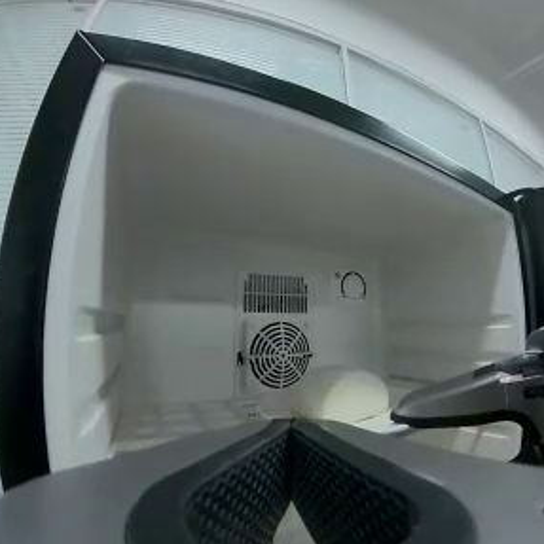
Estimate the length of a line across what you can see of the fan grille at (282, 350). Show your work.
Actual size ≈ 7.9 cm
Edge pixels: (255, 378), (302, 331)
Size in pixels = √((302 − 255)² + (378 − 331)²) = 66 px
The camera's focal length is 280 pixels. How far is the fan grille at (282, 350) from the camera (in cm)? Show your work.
Distance = focal length × actual size ÷ size in pixels = 280 × 7.9 ÷ 66 = 33.5 cm
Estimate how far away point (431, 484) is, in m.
0.059
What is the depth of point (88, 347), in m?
0.109
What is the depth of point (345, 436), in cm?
9.1
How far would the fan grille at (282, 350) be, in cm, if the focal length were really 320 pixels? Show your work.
Distance = focal length × actual size ÷ size in pixels = 320 × 7.9 ÷ 66 = 38.3 cm
